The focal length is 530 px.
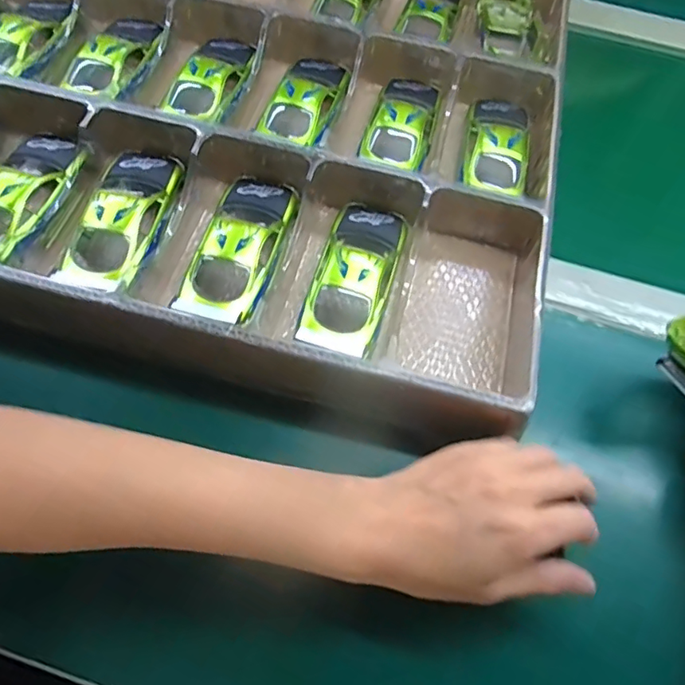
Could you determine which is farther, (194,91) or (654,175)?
(654,175)

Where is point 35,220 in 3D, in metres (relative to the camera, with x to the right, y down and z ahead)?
(-0.205, -0.081, 0.350)

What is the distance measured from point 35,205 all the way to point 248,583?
295 mm

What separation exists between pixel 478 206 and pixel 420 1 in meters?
0.238

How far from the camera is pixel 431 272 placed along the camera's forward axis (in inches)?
14.69

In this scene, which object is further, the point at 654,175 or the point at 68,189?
the point at 654,175

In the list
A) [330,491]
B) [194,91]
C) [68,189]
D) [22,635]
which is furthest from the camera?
[194,91]

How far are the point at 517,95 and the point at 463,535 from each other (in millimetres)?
366

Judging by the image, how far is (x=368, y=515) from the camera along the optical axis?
260mm

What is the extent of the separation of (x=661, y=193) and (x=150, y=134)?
0.463 metres

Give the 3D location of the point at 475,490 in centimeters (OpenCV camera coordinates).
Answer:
(6.4, 7.1, 25.4)

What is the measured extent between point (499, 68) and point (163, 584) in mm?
465

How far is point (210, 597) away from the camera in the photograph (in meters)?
0.359

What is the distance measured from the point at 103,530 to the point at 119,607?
13.5cm

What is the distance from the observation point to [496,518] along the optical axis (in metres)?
0.243

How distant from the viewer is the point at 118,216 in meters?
0.337

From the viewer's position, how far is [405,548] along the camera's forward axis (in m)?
0.251

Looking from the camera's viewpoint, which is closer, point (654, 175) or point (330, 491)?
point (330, 491)

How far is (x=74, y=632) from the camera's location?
0.322 metres

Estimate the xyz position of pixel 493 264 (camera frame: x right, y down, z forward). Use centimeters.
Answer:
(11.1, -5.8, 38.6)

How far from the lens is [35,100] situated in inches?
16.86

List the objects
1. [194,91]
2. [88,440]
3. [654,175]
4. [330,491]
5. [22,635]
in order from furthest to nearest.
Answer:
1. [654,175]
2. [194,91]
3. [22,635]
4. [330,491]
5. [88,440]

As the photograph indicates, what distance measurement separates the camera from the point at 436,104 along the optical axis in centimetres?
43.2
